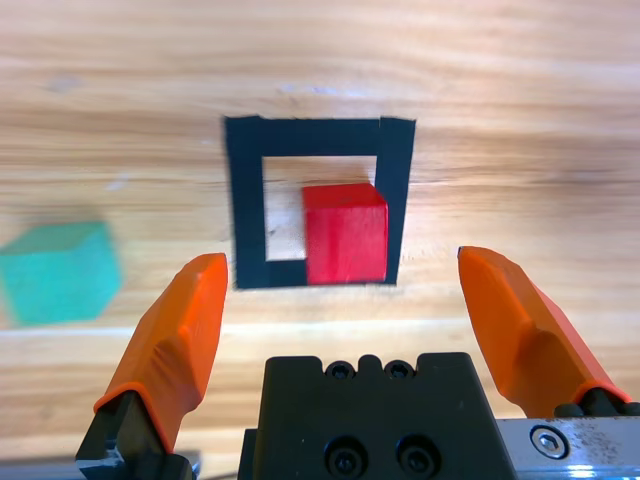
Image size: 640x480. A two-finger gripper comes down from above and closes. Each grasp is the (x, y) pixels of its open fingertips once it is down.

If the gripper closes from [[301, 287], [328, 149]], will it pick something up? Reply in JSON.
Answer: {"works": true}

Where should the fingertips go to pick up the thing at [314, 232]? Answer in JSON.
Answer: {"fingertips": [[283, 226], [394, 221]]}

